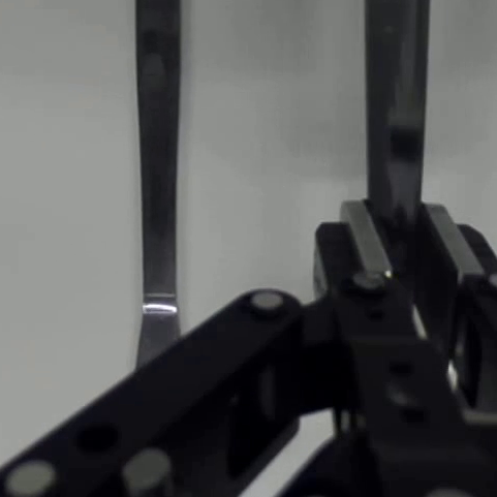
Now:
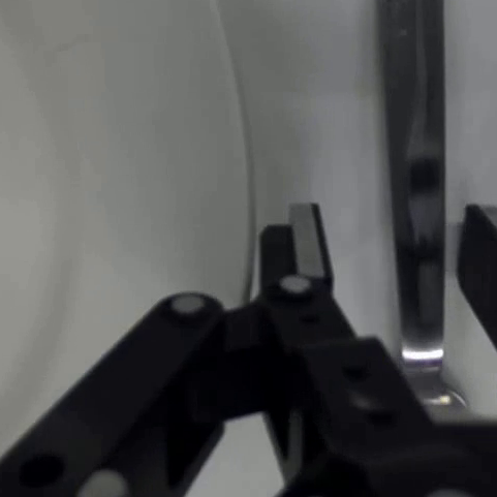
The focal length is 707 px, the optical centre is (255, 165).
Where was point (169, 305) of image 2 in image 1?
on the gripper
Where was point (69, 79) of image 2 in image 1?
out of view
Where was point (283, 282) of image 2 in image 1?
on the gripper
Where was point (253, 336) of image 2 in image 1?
on the gripper
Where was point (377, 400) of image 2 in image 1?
on the gripper
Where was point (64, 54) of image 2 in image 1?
out of view
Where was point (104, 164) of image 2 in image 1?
out of view
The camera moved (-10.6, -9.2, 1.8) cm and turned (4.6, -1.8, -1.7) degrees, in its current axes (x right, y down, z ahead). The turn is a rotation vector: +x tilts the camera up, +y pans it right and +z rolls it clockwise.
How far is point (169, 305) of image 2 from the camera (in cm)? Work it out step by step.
In image 1: it moves with the camera, so can't triangulate
Depth: about 11.9 cm
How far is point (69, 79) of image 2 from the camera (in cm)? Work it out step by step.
In image 1: out of view, so can't triangulate
Depth: about 15.5 cm
